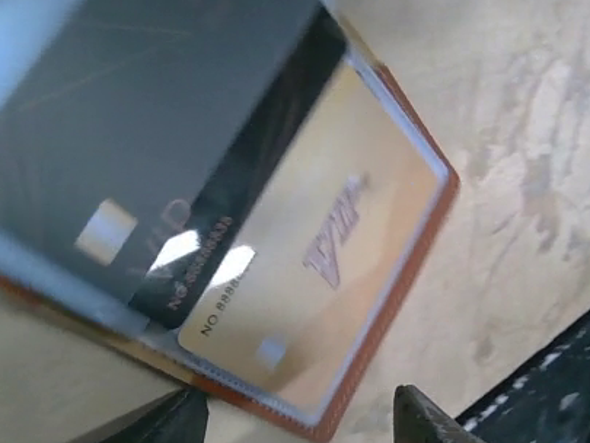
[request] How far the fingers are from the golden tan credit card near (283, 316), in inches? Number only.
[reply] 0.9
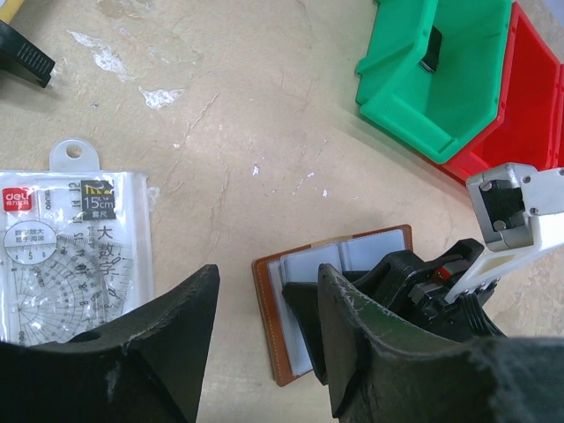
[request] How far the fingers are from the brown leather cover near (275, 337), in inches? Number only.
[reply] 5.7
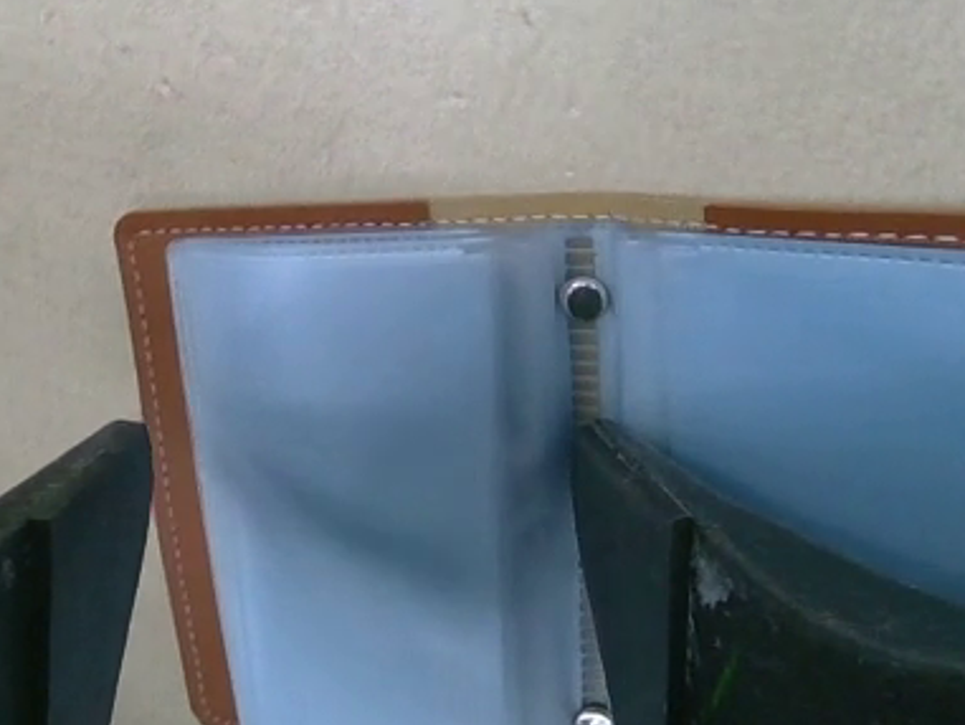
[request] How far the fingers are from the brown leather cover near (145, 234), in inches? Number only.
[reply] 2.3
